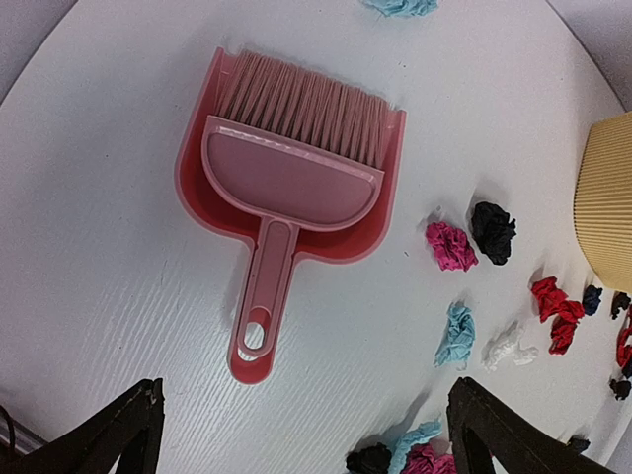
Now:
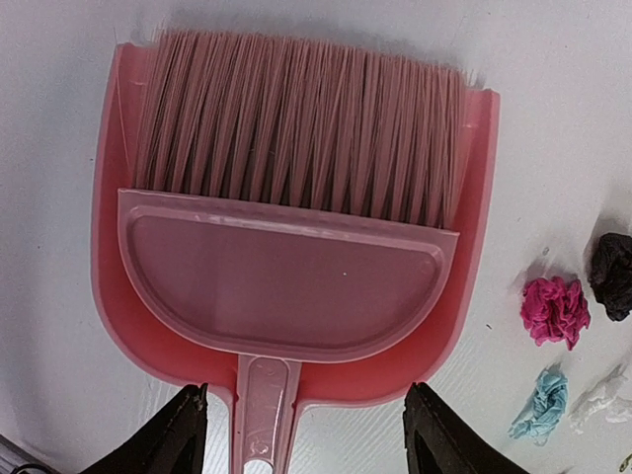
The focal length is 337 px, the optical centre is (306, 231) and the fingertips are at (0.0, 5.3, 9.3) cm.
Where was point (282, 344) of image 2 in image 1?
[288, 215]
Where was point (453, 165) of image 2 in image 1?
[381, 141]
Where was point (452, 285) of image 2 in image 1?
[382, 202]
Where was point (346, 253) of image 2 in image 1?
[326, 171]
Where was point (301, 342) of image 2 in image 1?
[299, 216]
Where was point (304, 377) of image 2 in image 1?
[299, 236]
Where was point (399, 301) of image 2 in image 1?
[353, 200]
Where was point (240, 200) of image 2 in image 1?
[278, 133]
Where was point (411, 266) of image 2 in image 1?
[359, 185]
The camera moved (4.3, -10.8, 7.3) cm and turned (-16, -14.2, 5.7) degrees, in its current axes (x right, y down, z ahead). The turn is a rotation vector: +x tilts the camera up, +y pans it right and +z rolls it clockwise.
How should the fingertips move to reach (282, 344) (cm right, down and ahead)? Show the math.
Match in image 1: (288, 215)
Lens distortion: small
Without the rotation = (288, 215) rotated by (16, 14.2, -5.7) degrees = (368, 113)
Shift in y = 113 - 344 = -231 px
Pixels from centre = 113 - 231 = -118 px
Depth = (focal length × move down - pixels from centre × move ahead) / shift = (337 × (-10.8) - (-118) × 7.3) / (-231) = (-3639.6 - (-861.4)) / (-231) = -2778.2 / (-231) = 12.0 cm
Right of the camera ≈ -0.9 cm
Down from the camera ≈ 4.2 cm
From the fingertips = (right, down, depth) - fingertips = (-0.9, 4.2, 12.0) - (0.0, 5.3, 9.3) = (-0.9, -1.1, 2.7) cm
Is that point where the fingertips would close? no
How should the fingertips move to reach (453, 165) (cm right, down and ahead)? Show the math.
Match in image 1: (381, 141)
Lens distortion: significant, but it mostly cancels in the depth
Without the rotation = (381, 141) rotated by (16, 14.2, -5.7) degrees = (477, -1)
Shift in y = -1 - 165 = -166 px
Pixels from centre = -1 - 231 = -232 px
Depth = (focal length × move down - pixels from centre × move ahead) / shift = (337 × (-10.8) - (-232) × 7.3) / (-166) = (-3639.6 - (-1693.6)) / (-166) = -1946 / (-166) = 11.7 cm
Right of the camera ≈ 5.5 cm
Down from the camera ≈ -2.5 cm
From the fingertips = (right, down, depth) - fingertips = (5.5, -2.5, 11.7) - (0.0, 5.3, 9.3) = (5.5, -7.8, 2.4) cm
Is that point where the fingertips would close? no
